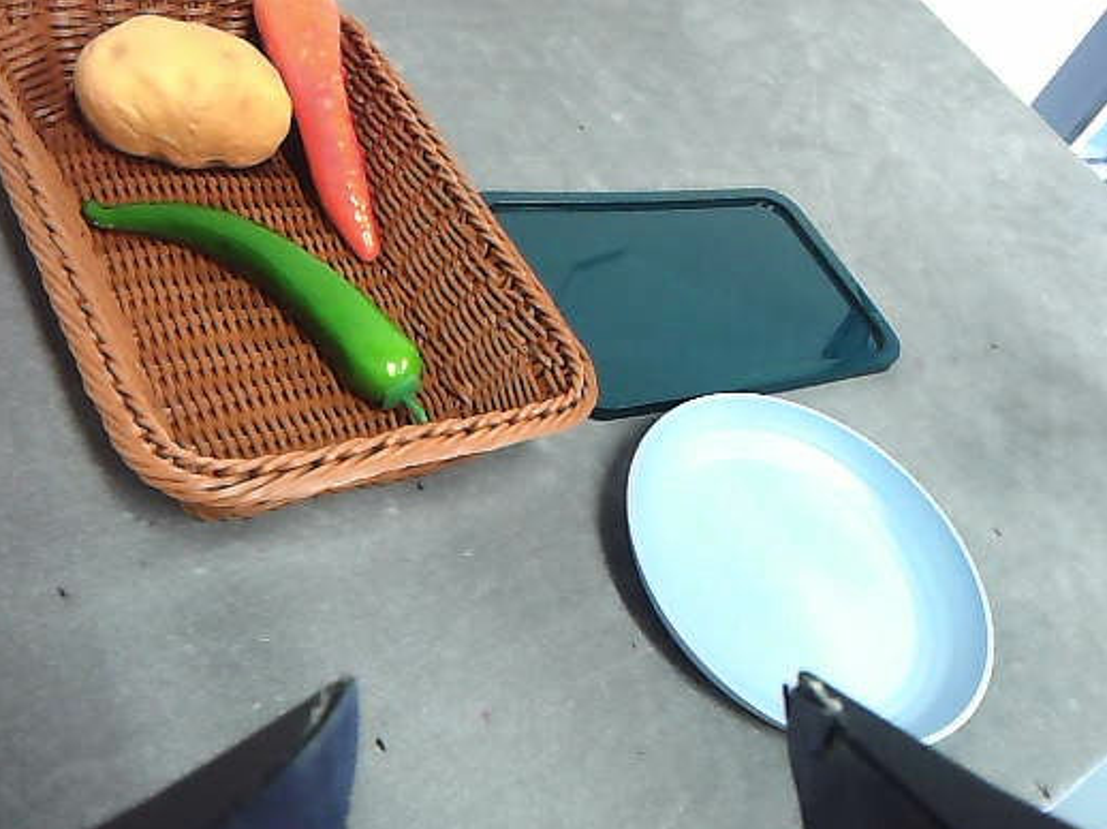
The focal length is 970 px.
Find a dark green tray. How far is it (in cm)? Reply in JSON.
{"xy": [678, 287], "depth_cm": 58.6}
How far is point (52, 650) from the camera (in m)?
0.329
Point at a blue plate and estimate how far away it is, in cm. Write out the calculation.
Position in the image: (811, 558)
Edges: (653, 423), (959, 728)
Apparent size = √((959 − 653)² + (728 − 423)²) = 432 px
Real size ≈ 20.0 cm
Depth = focal length × real size / apparent size = 970 × 20.0 / 432 = 44.9 cm
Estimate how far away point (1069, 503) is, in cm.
61.9
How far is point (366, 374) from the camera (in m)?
0.405
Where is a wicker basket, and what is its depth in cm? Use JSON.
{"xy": [135, 407], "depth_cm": 32.0}
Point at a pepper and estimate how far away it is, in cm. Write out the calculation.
Position in the image: (285, 283)
Edges: (145, 203), (423, 380)
Apparent size = √((423 − 145)² + (380 − 203)²) = 330 px
Real size ≈ 14.3 cm
Depth = focal length × real size / apparent size = 970 × 14.3 / 330 = 42.0 cm
